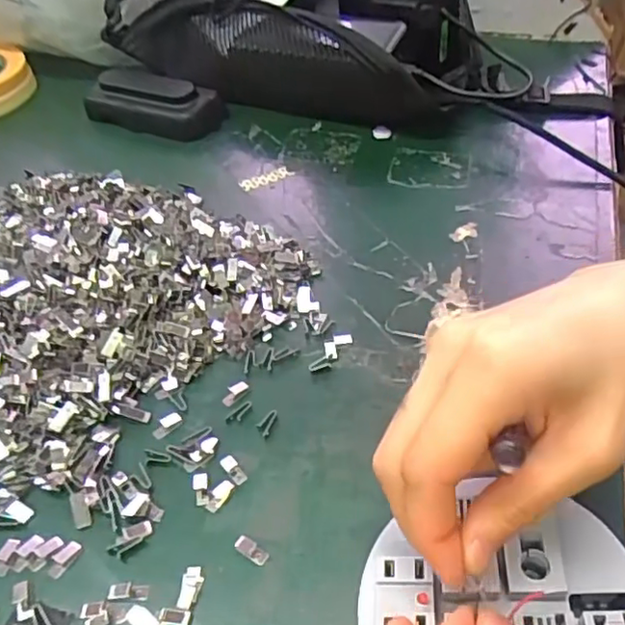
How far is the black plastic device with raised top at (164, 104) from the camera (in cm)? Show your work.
Edge pixels: (91, 87), (221, 123)
Actual size ~ 10.5 cm
Size in the image = sqrt((221 - 91)**2 + (123 - 87)**2) = 135 px
Focal length ~ 620 px
Distance = focal length * actual size / size in the image = 620 * 10.5 / 135 = 48.2 cm
